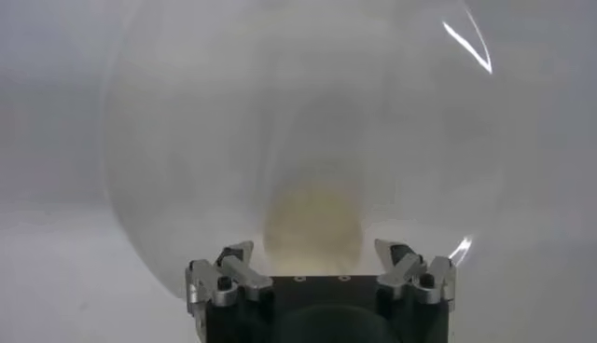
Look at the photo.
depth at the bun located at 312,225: 25.0 centimeters.
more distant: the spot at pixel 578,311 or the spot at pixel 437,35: The spot at pixel 578,311.
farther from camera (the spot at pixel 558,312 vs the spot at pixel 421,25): The spot at pixel 558,312.
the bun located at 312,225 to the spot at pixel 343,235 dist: 2.8 centimeters.
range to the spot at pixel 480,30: 26.8 centimeters.
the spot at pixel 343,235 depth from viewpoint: 25.5 centimeters.
